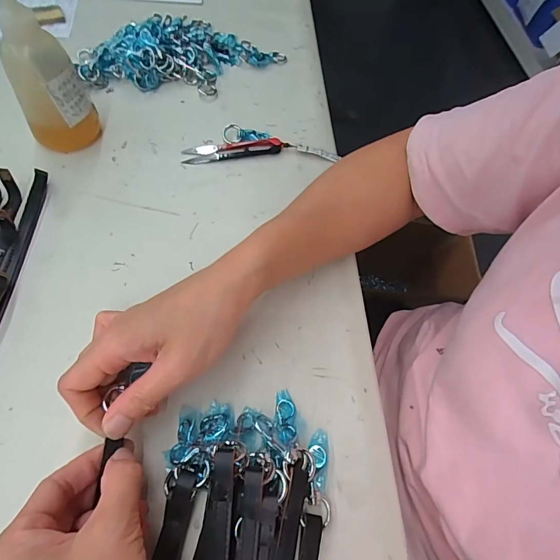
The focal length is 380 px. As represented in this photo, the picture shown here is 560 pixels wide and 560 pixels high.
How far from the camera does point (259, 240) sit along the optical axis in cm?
27.0

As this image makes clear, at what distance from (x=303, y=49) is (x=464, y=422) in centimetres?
49.4

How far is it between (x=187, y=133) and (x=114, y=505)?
0.367m

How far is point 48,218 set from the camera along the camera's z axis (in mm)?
354

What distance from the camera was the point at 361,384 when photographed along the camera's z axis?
29.1cm

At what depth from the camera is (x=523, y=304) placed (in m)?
0.237

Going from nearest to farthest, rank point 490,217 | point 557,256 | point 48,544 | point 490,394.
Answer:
point 48,544, point 557,256, point 490,394, point 490,217

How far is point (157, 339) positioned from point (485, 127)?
27.2 centimetres

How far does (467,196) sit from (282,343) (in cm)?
18.2

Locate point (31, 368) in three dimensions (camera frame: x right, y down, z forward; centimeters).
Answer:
(-18.6, 6.6, 27.9)

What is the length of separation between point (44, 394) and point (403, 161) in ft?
1.115

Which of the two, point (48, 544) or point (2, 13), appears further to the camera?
point (2, 13)

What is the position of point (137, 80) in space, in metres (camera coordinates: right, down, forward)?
(-0.169, -0.237, 0.451)

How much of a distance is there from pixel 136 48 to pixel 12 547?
19.11 inches

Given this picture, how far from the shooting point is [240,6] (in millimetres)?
594

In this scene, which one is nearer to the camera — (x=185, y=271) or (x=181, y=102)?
(x=185, y=271)

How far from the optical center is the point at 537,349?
0.767 feet

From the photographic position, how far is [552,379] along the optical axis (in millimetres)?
227

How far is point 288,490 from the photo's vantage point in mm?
235

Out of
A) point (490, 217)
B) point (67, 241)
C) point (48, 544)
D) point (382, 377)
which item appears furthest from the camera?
point (382, 377)

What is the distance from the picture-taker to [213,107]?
1.478 feet

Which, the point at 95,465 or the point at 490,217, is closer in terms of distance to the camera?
the point at 95,465

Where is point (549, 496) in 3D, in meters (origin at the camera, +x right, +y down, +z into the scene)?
(0.156, 0.126, 0.220)
